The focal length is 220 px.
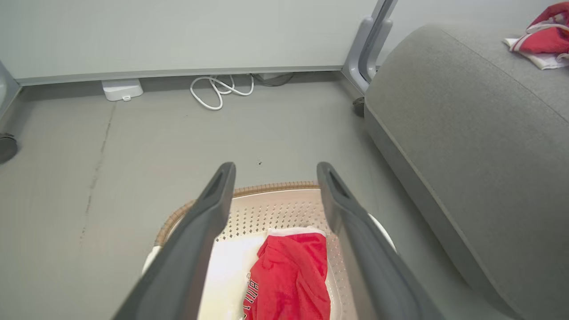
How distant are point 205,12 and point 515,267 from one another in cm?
74.7

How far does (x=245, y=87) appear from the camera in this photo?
70.8 centimetres

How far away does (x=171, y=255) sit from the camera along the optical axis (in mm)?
61

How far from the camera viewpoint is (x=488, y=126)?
0.32m

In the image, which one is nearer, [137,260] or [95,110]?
[137,260]

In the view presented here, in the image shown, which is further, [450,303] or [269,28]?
[269,28]

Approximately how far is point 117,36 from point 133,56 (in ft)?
0.18

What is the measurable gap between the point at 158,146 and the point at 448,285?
0.71 meters

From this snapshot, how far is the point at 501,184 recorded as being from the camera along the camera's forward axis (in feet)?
0.99

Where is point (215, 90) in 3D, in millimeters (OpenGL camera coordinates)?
(-217, 198, -672)

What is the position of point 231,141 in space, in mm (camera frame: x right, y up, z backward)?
(-139, 34, -565)

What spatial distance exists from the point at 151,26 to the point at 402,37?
30.43 inches

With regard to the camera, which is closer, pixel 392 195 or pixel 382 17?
pixel 392 195

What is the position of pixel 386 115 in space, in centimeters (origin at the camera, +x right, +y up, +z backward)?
(23.8, 9.1, -50.4)

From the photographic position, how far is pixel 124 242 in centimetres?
38.0

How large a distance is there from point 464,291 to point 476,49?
468mm

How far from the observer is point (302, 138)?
61.4 cm

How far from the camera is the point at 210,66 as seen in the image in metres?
0.61

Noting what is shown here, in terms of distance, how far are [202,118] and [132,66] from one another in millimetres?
214

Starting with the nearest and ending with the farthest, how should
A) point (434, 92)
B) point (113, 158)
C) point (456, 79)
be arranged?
1. point (456, 79)
2. point (434, 92)
3. point (113, 158)

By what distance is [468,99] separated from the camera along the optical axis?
0.34 meters

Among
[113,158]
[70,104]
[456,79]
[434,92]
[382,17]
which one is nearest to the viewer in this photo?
[456,79]

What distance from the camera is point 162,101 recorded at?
60.7cm
